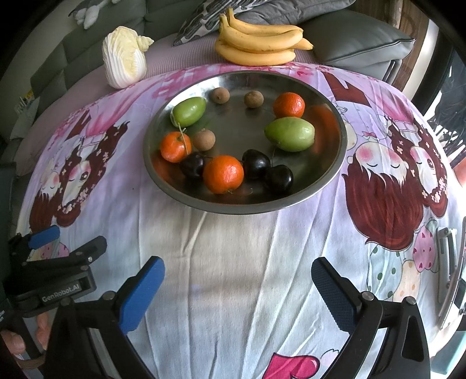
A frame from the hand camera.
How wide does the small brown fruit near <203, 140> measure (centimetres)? 2.6
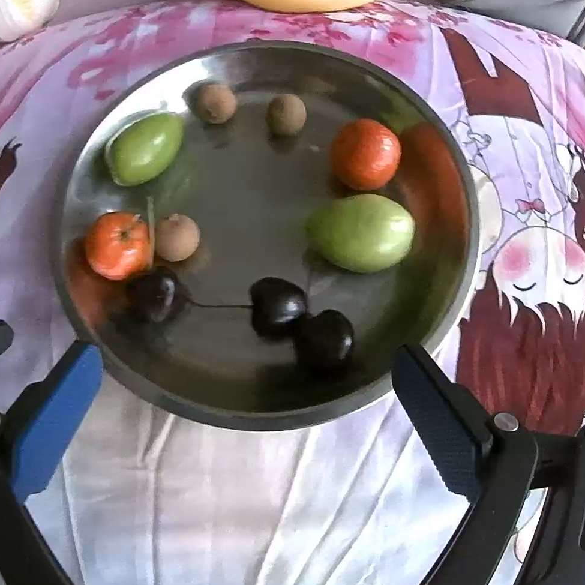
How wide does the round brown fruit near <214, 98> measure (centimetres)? 2.7
